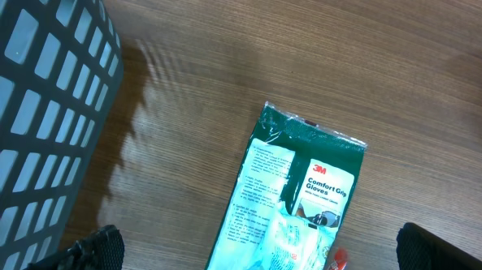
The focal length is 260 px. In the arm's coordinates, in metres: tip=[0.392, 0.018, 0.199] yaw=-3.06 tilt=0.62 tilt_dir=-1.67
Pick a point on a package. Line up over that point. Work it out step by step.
Package: at (298, 171)
Where the gripper would land: (237, 203)
Gap right in the image ≈ 0.069 m
Gap up in the image ≈ 0.036 m
Image right, in the arm's axes = (cos(yaw), sin(yaw)) = (cos(-3.06), sin(-3.06)) = (-0.997, -0.082)
Image up, in the arm's axes = (-sin(yaw), cos(yaw)) = (0.082, -0.997)
Move = gap right × image right + gap up × image up = 0.069 × (-0.997, -0.082) + 0.036 × (0.082, -0.997) = (-0.066, -0.042) m
Goal = tip + move = (0.392, 0.018) + (-0.066, -0.042) = (0.326, -0.024) m
Distance to move = √((-0.066)² + (-0.042)²) = 0.078 m
Lined up already (within 0.02 m)? 0.078 ≥ 0.02, so no
